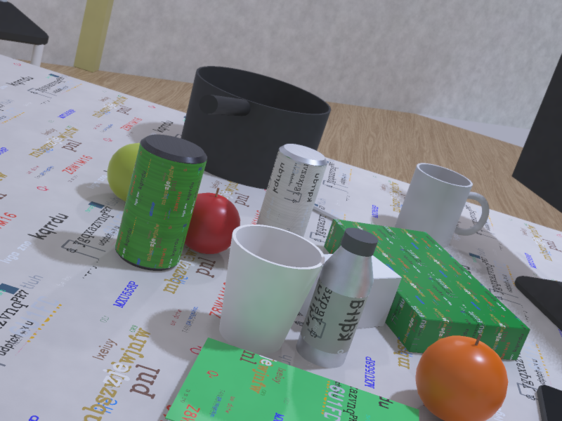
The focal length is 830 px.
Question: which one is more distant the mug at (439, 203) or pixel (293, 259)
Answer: The mug at (439, 203)

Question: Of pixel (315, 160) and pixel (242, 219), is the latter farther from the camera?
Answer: Yes

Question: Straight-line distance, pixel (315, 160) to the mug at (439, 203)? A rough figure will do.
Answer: Approx. 31 cm

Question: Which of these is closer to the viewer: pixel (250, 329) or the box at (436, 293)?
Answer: Pixel (250, 329)

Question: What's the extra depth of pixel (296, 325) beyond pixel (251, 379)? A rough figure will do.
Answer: Approx. 14 cm

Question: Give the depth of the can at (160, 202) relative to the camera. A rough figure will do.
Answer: Approx. 79 cm

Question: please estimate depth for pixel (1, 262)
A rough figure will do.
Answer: Approx. 75 cm

